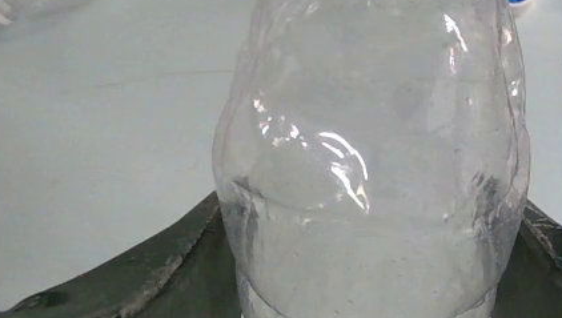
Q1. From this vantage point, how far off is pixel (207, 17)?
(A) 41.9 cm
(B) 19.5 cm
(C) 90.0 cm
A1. A

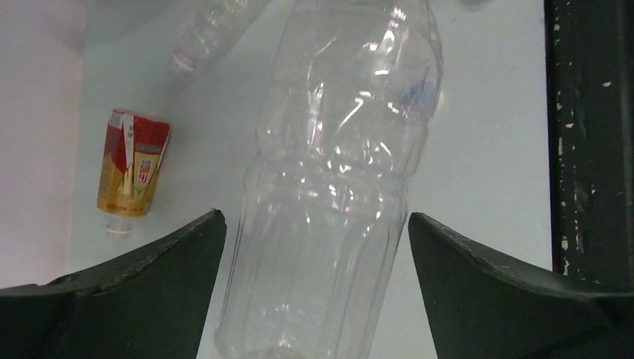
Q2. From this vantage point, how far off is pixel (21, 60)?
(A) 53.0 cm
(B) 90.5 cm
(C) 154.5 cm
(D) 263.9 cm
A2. A

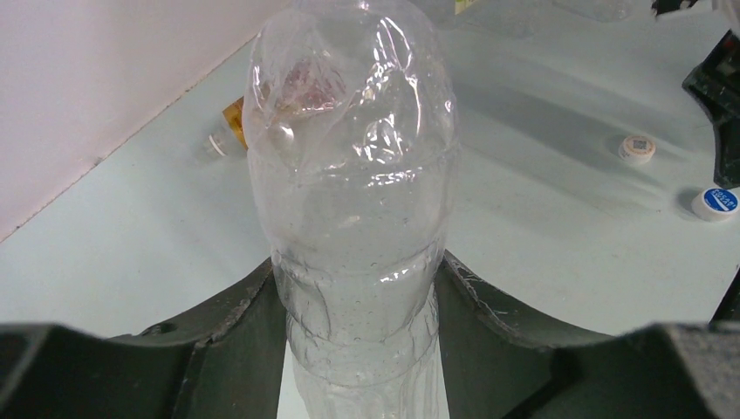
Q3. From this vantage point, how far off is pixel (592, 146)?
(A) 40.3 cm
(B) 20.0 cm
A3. A

